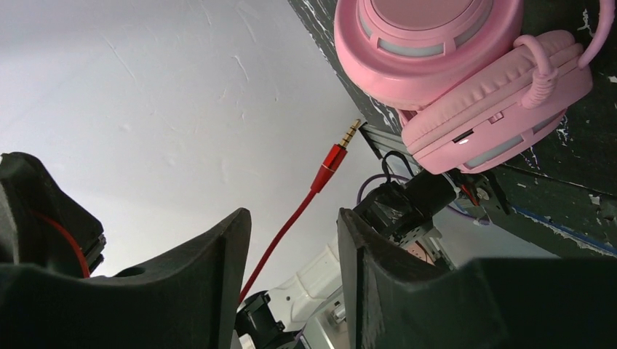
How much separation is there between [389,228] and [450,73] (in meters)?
0.294

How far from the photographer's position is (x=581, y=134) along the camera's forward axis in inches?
8.45

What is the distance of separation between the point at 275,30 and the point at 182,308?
2.231 ft

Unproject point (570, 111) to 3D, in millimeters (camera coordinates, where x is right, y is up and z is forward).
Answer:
(176, 44, 209)

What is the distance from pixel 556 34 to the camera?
152 mm

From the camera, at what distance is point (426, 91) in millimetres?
168

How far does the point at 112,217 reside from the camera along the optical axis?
0.686 meters

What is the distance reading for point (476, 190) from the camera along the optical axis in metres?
0.415

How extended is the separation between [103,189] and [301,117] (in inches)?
17.88

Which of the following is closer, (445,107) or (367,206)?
(445,107)

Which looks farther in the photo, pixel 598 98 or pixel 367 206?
pixel 367 206

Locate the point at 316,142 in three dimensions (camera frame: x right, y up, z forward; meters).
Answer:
(0.018, 0.083, 0.739)

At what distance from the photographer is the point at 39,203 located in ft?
0.558

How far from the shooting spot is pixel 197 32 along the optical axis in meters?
0.628

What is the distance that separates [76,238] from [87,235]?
1.1 centimetres

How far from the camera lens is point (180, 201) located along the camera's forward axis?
27.86 inches

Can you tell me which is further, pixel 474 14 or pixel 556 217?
pixel 556 217

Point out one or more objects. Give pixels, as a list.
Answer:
- gold-tipped jack plug (342,149)
